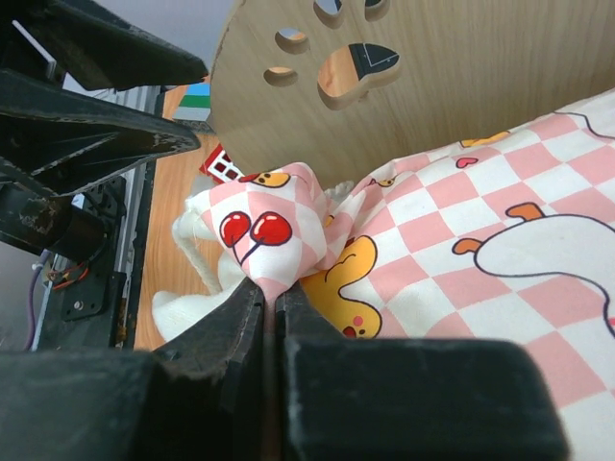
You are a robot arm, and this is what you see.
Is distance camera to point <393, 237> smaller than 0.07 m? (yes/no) no
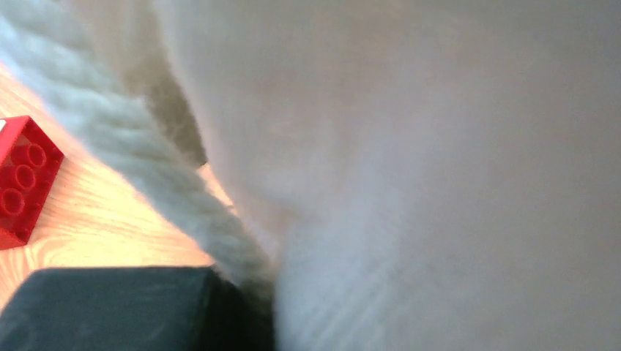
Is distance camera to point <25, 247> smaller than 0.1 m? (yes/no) no
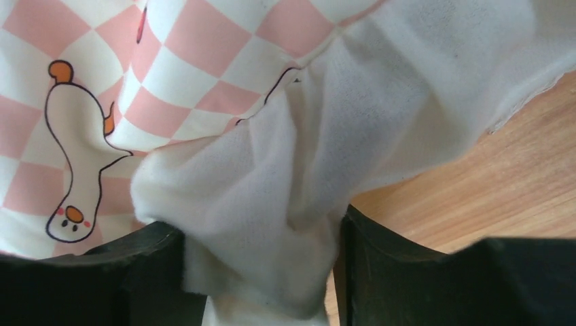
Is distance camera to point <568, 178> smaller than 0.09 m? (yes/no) no
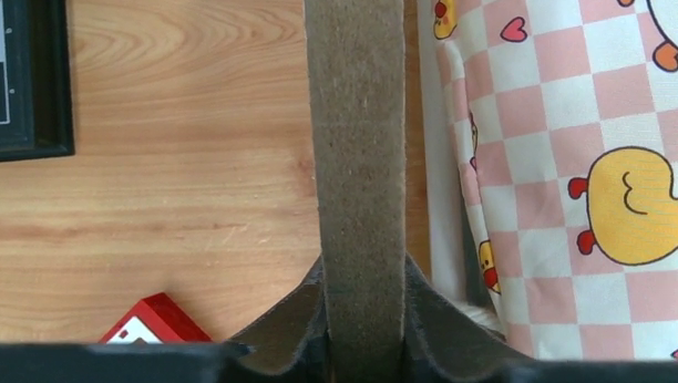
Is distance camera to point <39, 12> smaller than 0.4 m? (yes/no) yes
